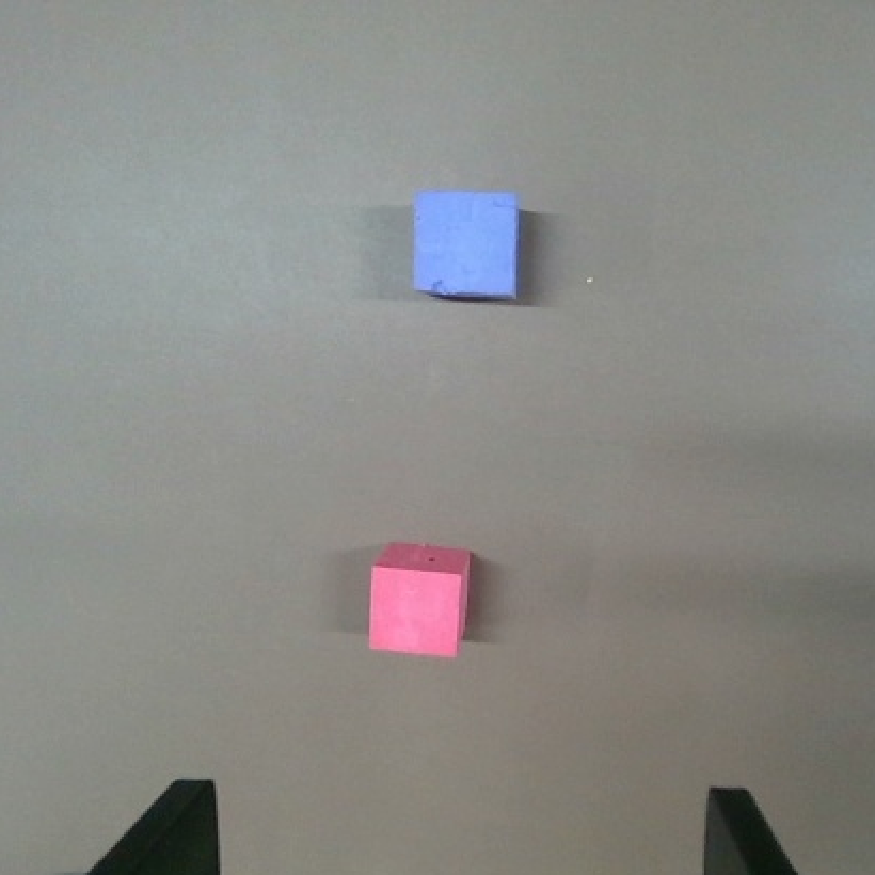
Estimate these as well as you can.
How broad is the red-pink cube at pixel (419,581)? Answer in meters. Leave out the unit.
0.063
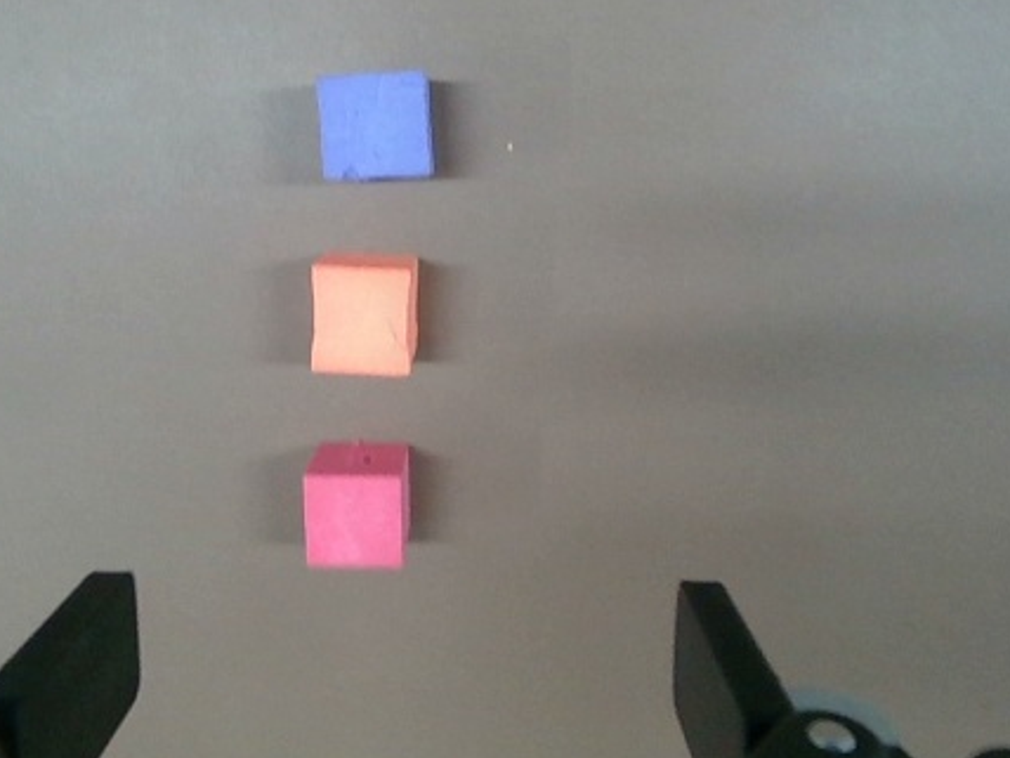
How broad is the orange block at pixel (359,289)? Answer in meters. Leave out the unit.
0.060
